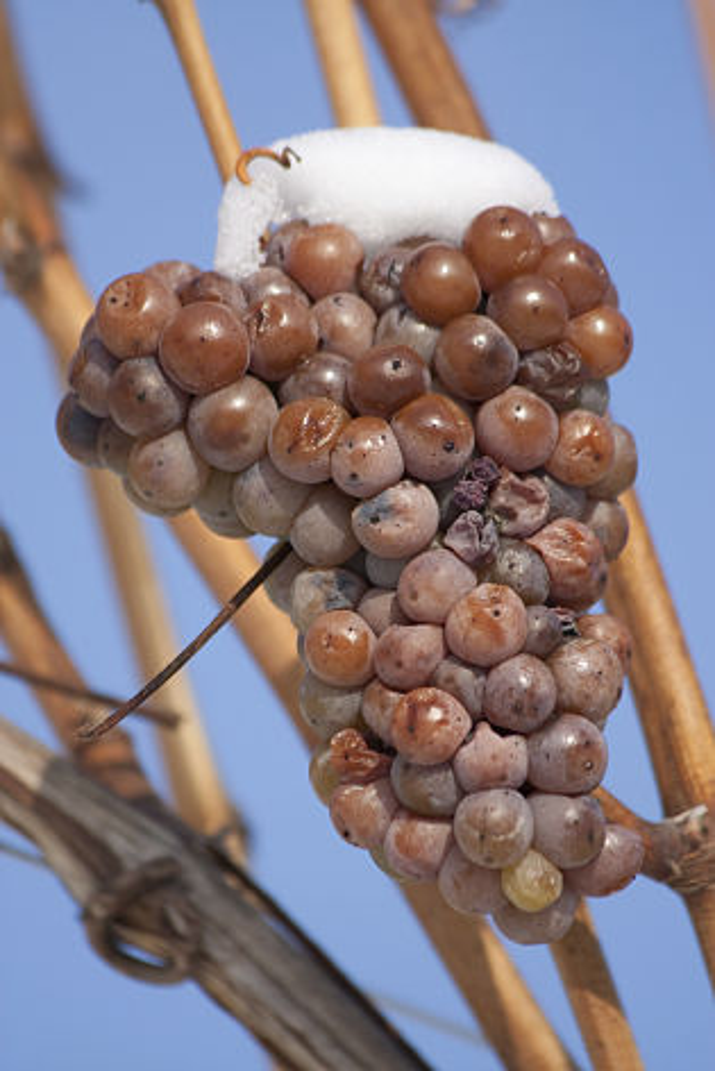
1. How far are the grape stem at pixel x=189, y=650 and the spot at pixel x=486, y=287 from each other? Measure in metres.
0.074 m
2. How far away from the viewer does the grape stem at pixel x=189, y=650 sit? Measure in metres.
0.329 m
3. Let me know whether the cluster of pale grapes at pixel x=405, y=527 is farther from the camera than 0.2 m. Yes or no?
yes
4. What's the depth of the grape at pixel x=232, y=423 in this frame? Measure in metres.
0.324 m
